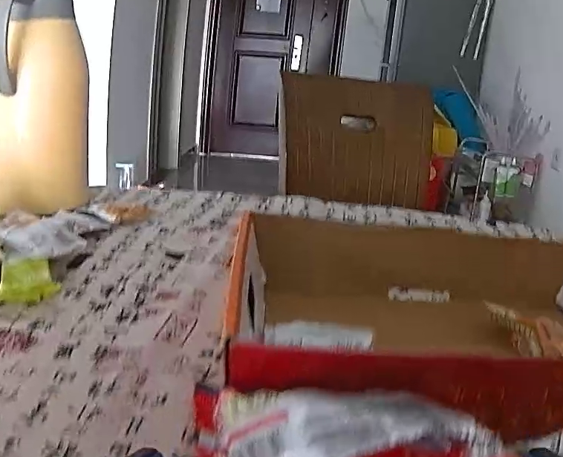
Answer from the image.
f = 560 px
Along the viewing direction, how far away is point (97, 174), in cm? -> 288.9 cm
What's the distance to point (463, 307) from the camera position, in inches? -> 19.4 in
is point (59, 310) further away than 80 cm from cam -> nope
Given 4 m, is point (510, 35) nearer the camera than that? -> yep
